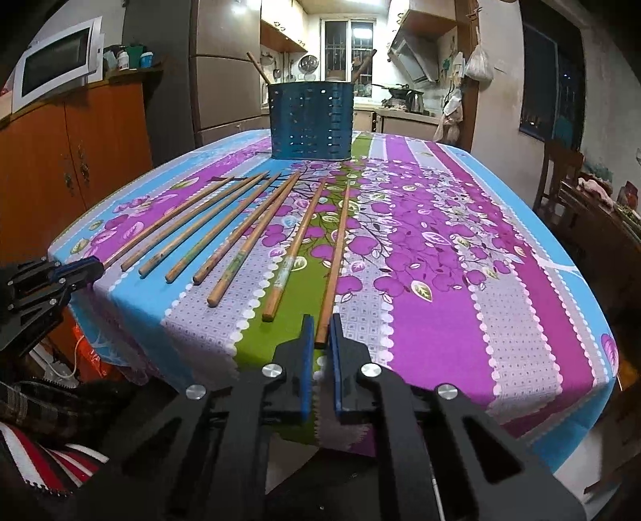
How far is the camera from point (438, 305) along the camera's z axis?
145 mm

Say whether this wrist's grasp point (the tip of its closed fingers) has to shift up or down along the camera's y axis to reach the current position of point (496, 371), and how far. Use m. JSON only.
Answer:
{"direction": "down", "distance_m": 0.024}

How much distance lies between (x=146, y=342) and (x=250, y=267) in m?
0.107

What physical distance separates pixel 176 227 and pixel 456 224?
0.964ft

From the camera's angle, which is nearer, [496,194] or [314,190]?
[314,190]

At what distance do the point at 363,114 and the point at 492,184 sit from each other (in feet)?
9.413

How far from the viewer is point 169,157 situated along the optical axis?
92.4 centimetres

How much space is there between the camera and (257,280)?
16.4cm

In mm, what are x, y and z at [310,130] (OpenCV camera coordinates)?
(-20, -224, 365)

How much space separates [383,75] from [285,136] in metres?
3.448

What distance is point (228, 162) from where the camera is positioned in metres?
0.416

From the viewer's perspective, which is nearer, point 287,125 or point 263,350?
point 263,350

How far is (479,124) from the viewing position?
1.109 metres

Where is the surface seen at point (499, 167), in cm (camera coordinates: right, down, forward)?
(119.5, -65.7, 124.2)

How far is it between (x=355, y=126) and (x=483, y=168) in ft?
9.081

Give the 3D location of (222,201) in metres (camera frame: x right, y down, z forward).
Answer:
(-0.119, -0.076, 0.269)

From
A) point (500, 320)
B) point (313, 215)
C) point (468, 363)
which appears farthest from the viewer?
point (313, 215)

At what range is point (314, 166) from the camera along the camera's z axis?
1.206ft

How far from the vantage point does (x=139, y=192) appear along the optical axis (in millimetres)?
333

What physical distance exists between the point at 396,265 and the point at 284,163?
0.298 meters

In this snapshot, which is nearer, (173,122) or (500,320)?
(500,320)

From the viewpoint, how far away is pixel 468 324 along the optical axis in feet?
0.431

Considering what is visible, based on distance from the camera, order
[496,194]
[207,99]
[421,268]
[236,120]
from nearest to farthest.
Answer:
[421,268] → [496,194] → [207,99] → [236,120]

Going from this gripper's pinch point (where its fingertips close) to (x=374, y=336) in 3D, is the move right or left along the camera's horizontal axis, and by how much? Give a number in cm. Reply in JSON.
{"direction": "right", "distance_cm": 2.8}

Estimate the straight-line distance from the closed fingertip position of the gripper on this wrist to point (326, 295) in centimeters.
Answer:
2.8

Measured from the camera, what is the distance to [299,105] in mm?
341

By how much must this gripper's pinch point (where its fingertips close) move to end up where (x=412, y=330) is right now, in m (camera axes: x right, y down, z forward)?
(0.050, 0.001, 0.002)
